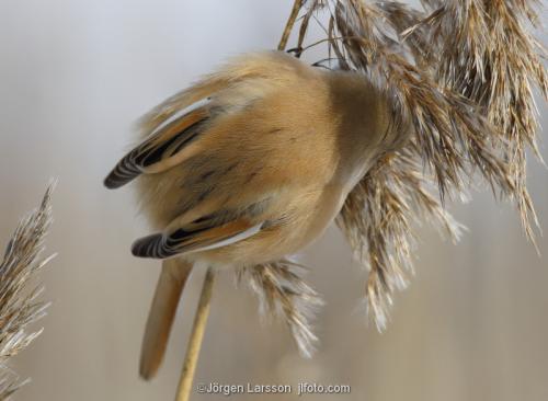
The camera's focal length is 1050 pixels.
To grasp the bird located at x=249, y=169, what opening width is needed? 5.4 cm
At what distance from the camera does the bird located at x=249, y=169 appear? 28.0 cm
